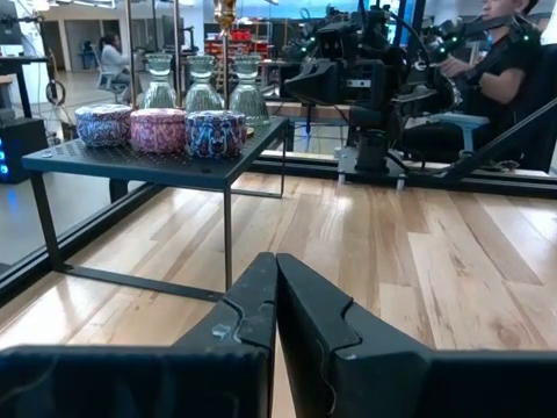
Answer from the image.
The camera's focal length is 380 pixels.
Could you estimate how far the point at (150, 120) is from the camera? It's 363 millimeters away.
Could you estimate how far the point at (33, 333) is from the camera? It's 317 millimeters away.
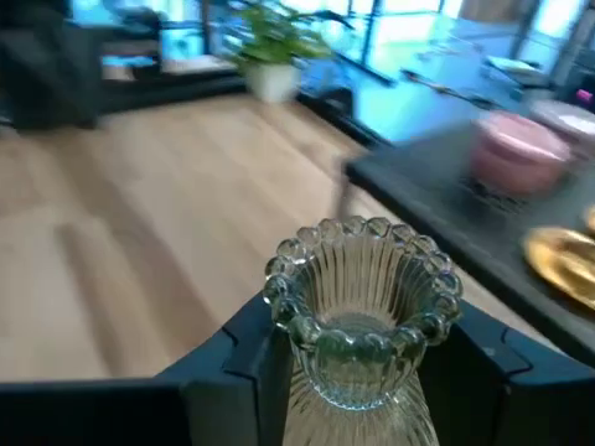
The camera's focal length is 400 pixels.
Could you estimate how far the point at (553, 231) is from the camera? It's 254 millimeters away.
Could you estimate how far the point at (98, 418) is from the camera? It's 35 millimeters away.
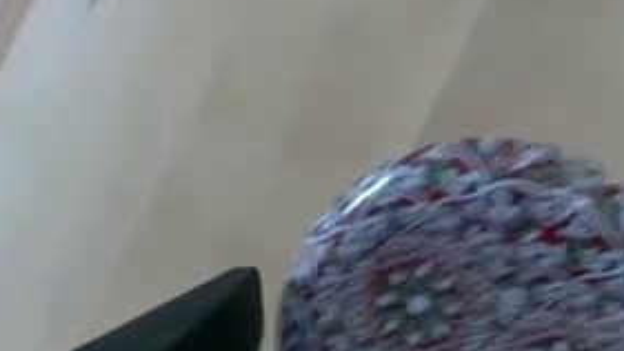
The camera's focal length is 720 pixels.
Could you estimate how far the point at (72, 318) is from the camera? It's 157 millimeters away.
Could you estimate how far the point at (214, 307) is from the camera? It's 94 millimeters away.
